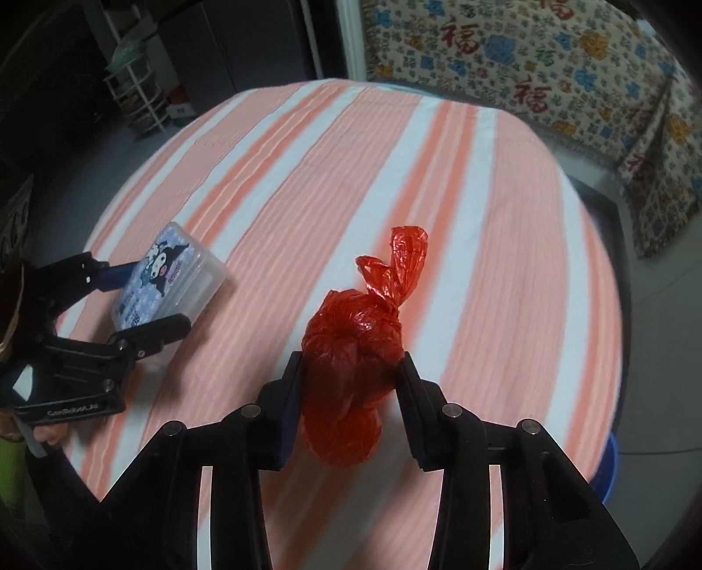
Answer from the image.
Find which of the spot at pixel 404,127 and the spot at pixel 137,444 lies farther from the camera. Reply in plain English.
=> Between the spot at pixel 404,127 and the spot at pixel 137,444, the greater distance from the camera belongs to the spot at pixel 404,127.
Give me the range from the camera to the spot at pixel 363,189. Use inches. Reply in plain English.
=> Measured from the camera, the spot at pixel 363,189 is 8.7 inches away.
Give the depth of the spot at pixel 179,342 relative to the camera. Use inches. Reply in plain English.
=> The depth of the spot at pixel 179,342 is 6.0 inches.
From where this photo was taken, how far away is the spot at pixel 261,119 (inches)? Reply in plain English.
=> The range from the camera to the spot at pixel 261,119 is 11.5 inches.
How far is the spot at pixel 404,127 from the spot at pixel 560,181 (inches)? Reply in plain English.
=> The 3D distance between the spot at pixel 404,127 and the spot at pixel 560,181 comes to 7.1 inches.
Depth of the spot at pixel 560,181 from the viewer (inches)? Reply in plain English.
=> From the viewpoint of this photo, the spot at pixel 560,181 is 7.8 inches away.
